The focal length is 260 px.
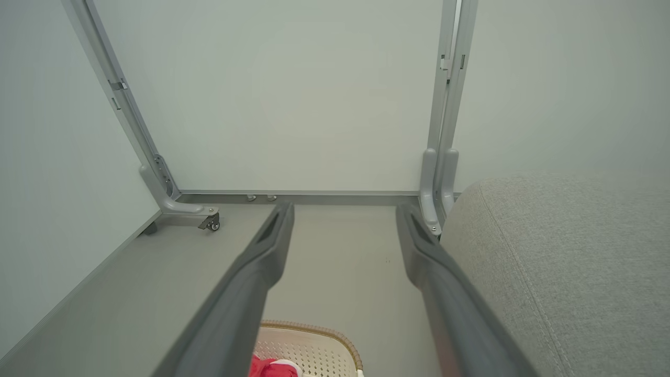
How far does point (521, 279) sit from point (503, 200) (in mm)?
141

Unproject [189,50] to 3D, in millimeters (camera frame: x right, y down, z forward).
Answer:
(-419, -396, 723)

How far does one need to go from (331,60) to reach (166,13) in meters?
0.47

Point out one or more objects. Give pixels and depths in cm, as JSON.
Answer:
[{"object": "basket", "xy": [309, 343], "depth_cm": 44.8}]

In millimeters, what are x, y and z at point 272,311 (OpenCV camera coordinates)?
(-154, 308, 636)

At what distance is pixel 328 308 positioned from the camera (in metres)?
0.63

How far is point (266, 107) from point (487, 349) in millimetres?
825

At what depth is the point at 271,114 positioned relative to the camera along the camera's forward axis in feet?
2.62

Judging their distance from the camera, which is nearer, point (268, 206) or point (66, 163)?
point (66, 163)

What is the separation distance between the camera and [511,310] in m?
0.28

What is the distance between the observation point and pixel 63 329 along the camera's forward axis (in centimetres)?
63.6

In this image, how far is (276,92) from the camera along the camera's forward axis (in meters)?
0.76

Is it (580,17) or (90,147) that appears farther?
(90,147)

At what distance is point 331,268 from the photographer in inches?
28.80

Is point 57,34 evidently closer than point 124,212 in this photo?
Yes

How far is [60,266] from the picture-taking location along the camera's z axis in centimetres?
59.4

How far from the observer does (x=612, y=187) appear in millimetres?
357

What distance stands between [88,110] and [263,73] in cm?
47.1
